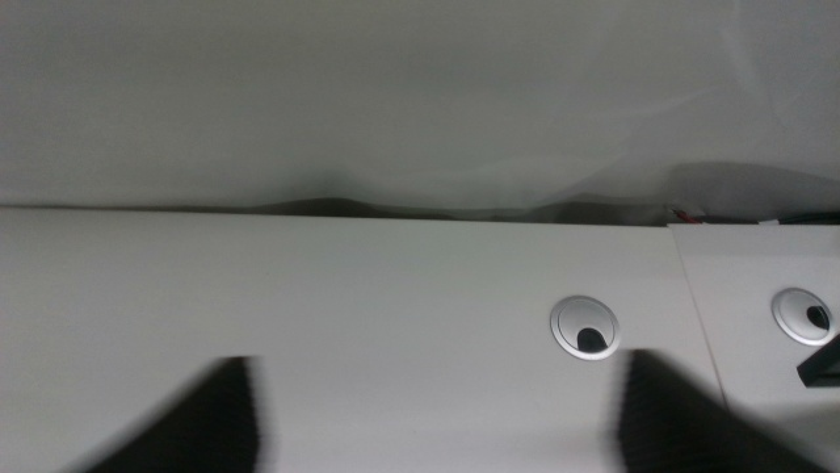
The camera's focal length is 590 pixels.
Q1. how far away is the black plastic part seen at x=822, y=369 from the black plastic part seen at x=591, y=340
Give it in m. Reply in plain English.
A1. The distance of the black plastic part seen at x=591, y=340 from the black plastic part seen at x=822, y=369 is about 0.152m.

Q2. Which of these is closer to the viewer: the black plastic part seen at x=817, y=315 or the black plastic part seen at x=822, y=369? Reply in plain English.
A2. The black plastic part seen at x=817, y=315 and the black plastic part seen at x=822, y=369 differ in depth, and the closer of them is the black plastic part seen at x=822, y=369.

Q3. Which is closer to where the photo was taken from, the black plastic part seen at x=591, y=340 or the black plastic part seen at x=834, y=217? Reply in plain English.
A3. Of the two, the black plastic part seen at x=591, y=340 and the black plastic part seen at x=834, y=217, the one nearest the camera is the black plastic part seen at x=591, y=340.

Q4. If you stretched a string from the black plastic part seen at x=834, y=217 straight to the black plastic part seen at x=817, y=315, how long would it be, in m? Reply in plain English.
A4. Taking depth into account, the black plastic part seen at x=834, y=217 and the black plastic part seen at x=817, y=315 are 0.184m apart.

